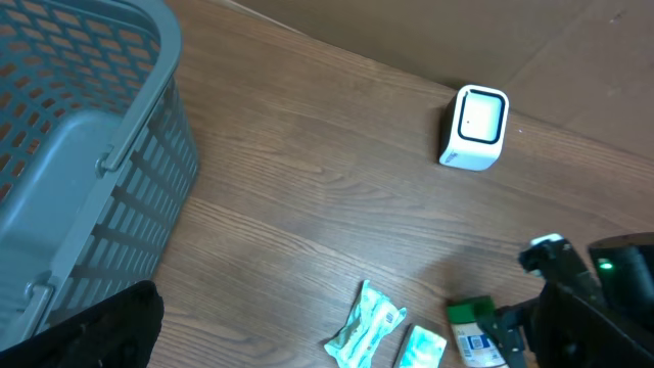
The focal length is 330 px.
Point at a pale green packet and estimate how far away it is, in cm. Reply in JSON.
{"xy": [375, 317], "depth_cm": 47.6}
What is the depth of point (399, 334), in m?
0.50
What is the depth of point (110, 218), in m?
0.29
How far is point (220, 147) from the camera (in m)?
0.56
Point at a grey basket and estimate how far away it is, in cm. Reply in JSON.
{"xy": [76, 158], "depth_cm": 51.7}
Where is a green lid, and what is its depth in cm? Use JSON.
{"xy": [477, 306], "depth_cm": 46.3}
